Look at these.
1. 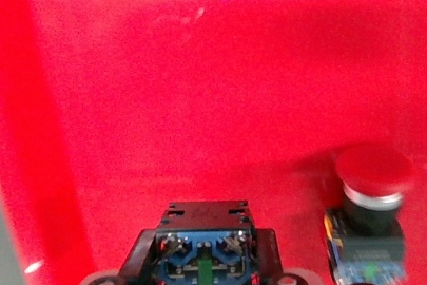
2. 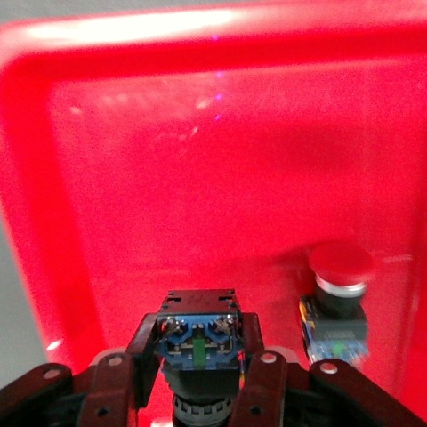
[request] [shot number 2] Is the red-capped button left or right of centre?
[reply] right
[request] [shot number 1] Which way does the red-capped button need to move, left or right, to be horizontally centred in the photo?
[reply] left
